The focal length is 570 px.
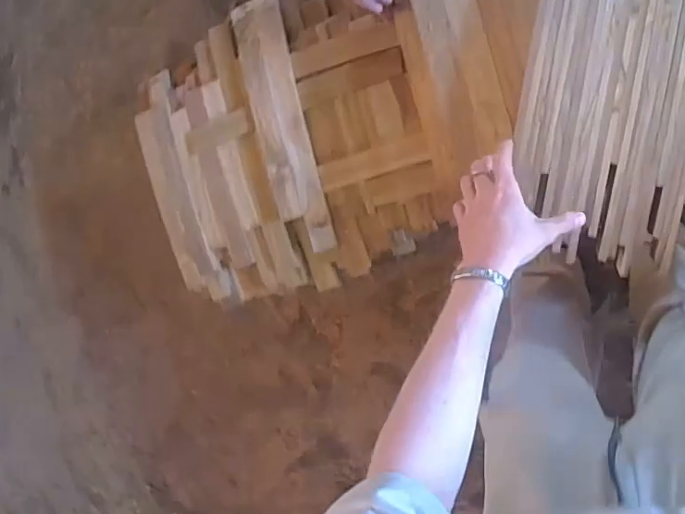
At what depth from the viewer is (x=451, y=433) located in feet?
1.40

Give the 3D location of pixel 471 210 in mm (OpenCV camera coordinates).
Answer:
(129, -47, 561)

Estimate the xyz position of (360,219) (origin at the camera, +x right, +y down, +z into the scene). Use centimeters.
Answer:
(3.0, -6.4, 99.0)

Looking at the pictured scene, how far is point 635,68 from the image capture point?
61.5cm

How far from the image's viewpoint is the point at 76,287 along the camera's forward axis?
1714 mm

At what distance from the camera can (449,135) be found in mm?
784

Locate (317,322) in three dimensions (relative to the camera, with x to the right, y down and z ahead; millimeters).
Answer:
(-67, 161, 1441)

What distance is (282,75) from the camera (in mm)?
931

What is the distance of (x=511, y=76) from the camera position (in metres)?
0.71

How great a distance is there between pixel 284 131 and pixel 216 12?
58.9cm

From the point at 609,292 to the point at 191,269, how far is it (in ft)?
2.92

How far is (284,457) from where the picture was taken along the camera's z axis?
1582 millimetres

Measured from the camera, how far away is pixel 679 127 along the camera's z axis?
2.012ft

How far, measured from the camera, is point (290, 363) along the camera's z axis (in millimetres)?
1479
